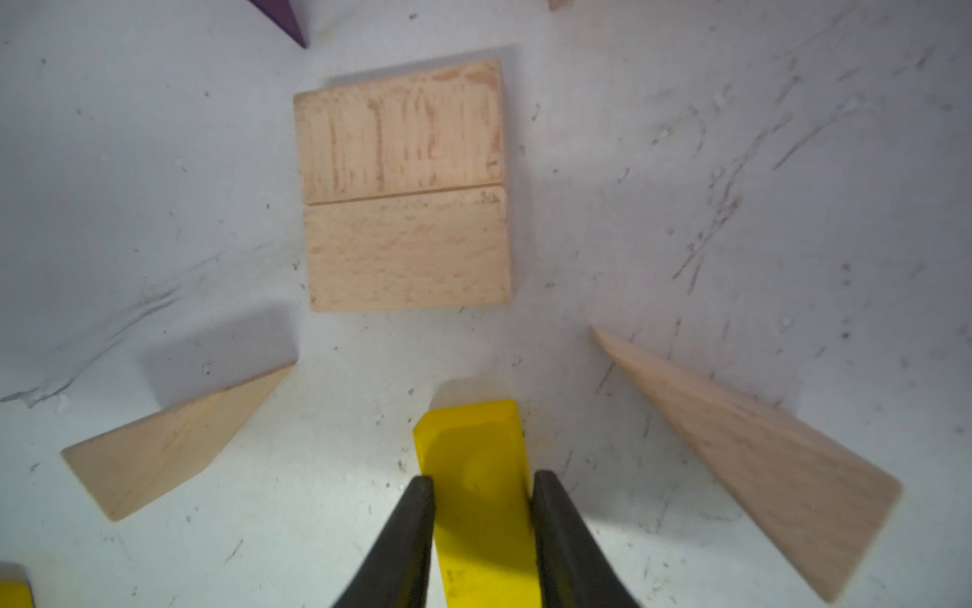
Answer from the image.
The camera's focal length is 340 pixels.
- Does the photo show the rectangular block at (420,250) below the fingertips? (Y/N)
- N
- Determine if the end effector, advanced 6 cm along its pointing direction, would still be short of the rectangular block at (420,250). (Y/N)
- N
